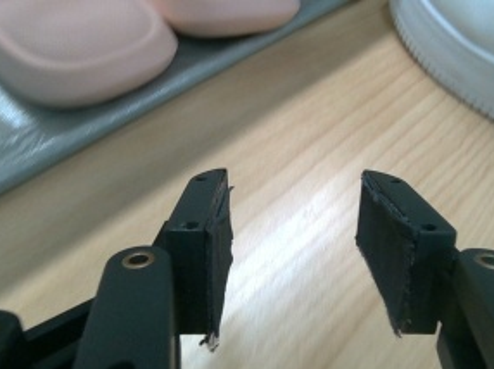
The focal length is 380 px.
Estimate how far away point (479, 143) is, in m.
0.21
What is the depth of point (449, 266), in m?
0.08
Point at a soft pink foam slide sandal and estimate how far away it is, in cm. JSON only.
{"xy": [201, 18], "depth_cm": 20.0}
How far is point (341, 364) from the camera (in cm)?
13.9
